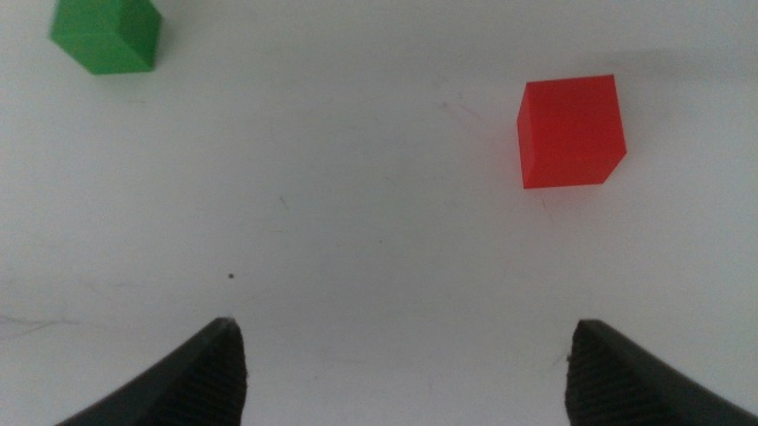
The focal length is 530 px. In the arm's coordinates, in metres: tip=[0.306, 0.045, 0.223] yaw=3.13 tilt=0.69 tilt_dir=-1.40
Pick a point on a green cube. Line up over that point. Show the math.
Green cube: pixel (107, 30)
Where the gripper would land: (444, 379)
Error right in the picture: about -0.217 m
Error up in the picture: about 0.223 m
Picture right, in the arm's axes = (cos(yaw), sin(yaw)) = (cos(3.13), sin(3.13)) = (-1.000, 0.012)
Picture up, in the arm's axes = (-sin(yaw), cos(yaw)) = (-0.012, -1.000)
Move = error right * picture right + error up * picture up = -0.217 * (-1.000, 0.012) + 0.223 * (-0.012, -1.000) = (0.214, -0.226) m
New position = tip + move = (0.306, 0.045) + (0.214, -0.226) = (0.520, -0.181) m
Length of the move = sqrt(0.214^2 + (-0.226)^2) = 0.311 m
Lined up before moving (within 0.02 m)? 0.311 >= 0.02, so no
